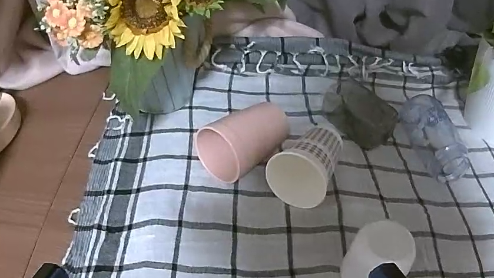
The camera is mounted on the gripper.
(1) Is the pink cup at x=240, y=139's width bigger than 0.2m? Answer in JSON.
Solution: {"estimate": false}
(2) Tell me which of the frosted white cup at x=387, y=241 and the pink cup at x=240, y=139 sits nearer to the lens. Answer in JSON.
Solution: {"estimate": "frosted white cup"}
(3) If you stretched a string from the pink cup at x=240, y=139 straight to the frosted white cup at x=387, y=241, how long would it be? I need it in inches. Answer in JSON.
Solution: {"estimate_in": 7.5}
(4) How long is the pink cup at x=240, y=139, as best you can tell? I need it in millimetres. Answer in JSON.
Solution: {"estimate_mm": 118}
